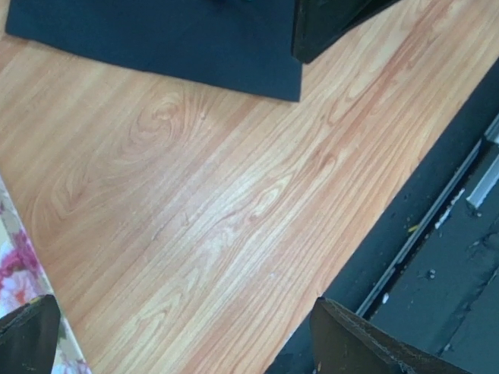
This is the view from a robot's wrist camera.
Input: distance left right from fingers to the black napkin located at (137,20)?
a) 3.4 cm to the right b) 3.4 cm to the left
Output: b)
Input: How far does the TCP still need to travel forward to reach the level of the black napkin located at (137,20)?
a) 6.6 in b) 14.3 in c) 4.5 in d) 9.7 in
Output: d)
